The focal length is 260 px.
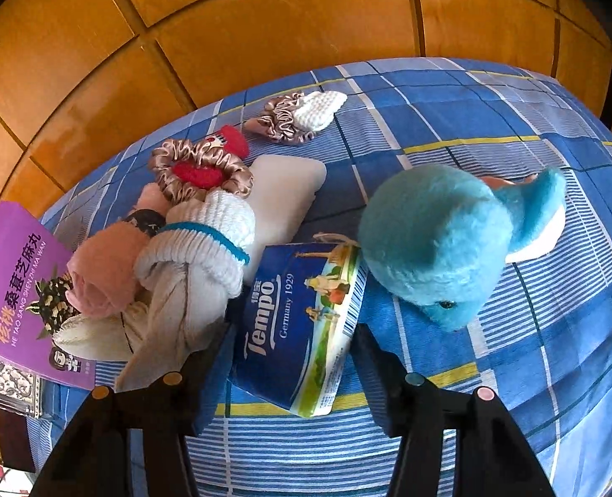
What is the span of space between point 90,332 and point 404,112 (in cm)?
30.7

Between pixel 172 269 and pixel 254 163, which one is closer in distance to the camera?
pixel 172 269

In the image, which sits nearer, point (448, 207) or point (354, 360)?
point (448, 207)

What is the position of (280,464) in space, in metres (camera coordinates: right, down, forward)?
(-0.010, 0.101, 0.089)

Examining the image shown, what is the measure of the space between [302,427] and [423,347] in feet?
0.225

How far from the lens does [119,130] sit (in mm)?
334

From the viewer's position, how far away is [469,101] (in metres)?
0.200

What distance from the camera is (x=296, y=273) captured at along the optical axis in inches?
4.37

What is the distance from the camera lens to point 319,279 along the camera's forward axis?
105 millimetres

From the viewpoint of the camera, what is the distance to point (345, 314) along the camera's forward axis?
3.92 inches

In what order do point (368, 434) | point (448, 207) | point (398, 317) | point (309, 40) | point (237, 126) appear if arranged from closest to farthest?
point (448, 207) < point (368, 434) < point (398, 317) < point (237, 126) < point (309, 40)

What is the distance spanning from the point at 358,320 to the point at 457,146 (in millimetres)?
160

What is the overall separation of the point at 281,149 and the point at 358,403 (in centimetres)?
20.1

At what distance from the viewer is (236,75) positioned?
315 mm

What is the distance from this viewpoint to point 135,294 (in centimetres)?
11.0

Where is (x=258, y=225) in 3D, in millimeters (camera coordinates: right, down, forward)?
(-28, -14, 151)

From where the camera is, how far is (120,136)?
34.3 cm

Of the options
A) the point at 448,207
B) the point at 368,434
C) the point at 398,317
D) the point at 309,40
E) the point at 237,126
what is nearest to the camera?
the point at 448,207

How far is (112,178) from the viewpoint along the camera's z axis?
287mm

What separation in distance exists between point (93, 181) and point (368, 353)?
1.573 feet

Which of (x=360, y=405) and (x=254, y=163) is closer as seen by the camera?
(x=360, y=405)

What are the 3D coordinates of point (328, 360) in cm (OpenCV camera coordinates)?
(0.9, 4.4, 9.5)

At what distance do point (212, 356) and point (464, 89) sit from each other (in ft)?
1.114
